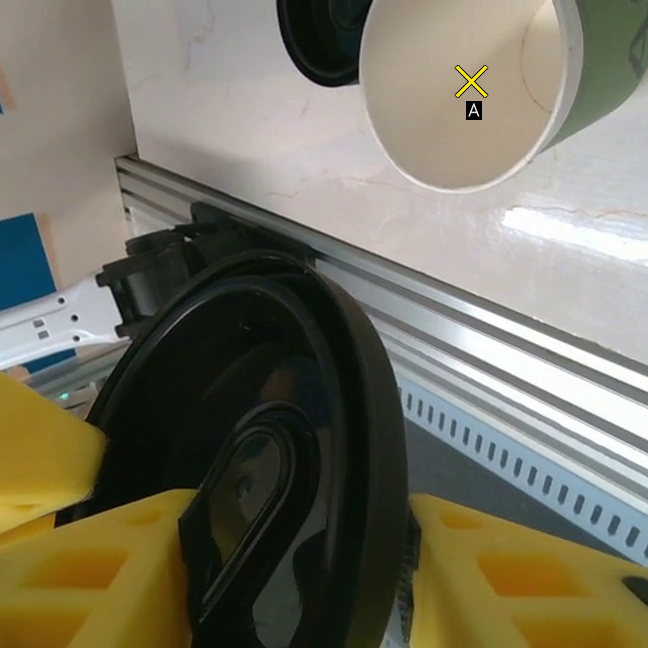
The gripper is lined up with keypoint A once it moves 8.3 cm right and 6.3 cm up.
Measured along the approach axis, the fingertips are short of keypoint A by 21.1 cm.
